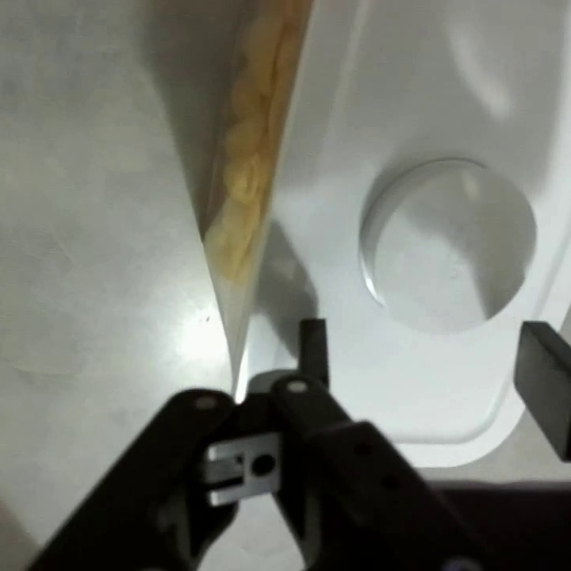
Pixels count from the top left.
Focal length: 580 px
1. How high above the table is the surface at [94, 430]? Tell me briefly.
It's 0.0 cm up.
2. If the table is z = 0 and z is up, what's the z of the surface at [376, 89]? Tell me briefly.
Its height is 16.3 cm.
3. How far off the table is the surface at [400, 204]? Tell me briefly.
Its height is 17.0 cm.
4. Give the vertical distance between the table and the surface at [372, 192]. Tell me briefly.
It's 16.4 cm up.
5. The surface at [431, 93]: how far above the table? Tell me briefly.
Its height is 16.3 cm.
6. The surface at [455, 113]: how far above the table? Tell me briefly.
Its height is 16.4 cm.
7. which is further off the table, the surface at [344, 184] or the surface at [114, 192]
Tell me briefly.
The surface at [344, 184] is higher.
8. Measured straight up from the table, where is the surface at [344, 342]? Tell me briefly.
Its height is 16.7 cm.
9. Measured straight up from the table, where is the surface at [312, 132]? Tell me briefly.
Its height is 16.3 cm.
